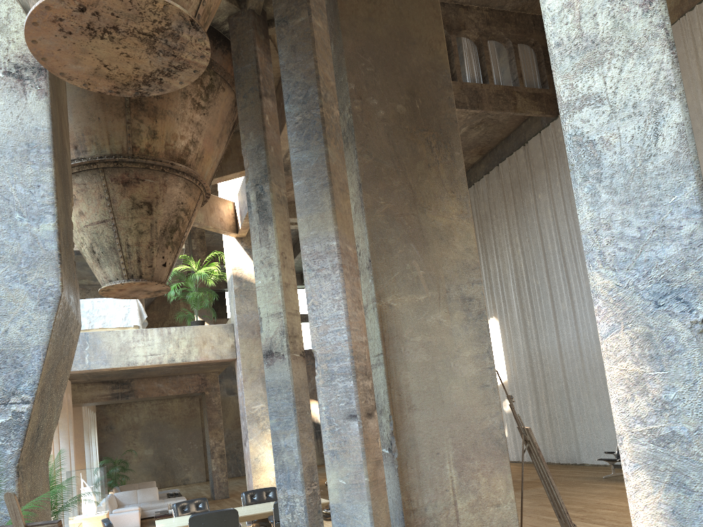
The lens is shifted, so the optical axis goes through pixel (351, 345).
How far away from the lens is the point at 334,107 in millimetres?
4712

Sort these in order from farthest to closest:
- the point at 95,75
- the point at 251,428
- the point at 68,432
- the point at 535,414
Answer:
the point at 535,414
the point at 68,432
the point at 251,428
the point at 95,75

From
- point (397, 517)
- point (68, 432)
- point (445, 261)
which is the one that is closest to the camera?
point (397, 517)

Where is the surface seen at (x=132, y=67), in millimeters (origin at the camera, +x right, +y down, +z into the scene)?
(-1100, -1392, 3026)

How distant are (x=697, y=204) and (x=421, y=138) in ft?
14.2

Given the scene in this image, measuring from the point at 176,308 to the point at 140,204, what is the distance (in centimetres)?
2158

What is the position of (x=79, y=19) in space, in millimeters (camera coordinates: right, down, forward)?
(-1192, -1430, 2649)

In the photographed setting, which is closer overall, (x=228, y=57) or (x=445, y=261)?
(x=445, y=261)

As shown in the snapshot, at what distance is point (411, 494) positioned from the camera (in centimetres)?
504

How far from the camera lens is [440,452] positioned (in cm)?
519

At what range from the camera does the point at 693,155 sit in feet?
5.39

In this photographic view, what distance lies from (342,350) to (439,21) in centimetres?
373

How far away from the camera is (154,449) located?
26.3m

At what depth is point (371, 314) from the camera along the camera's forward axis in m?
5.32

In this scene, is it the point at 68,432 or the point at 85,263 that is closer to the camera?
the point at 85,263

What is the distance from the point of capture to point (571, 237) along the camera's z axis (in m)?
14.9

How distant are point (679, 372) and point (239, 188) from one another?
37.7 ft

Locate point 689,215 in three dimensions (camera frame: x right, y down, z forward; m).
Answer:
(0.91, -0.35, 1.63)

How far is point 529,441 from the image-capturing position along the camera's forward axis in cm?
572

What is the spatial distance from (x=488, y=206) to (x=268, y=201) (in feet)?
43.4

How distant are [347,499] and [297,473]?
5.82ft

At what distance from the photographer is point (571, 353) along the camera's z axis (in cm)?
1519

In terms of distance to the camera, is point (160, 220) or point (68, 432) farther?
point (68, 432)
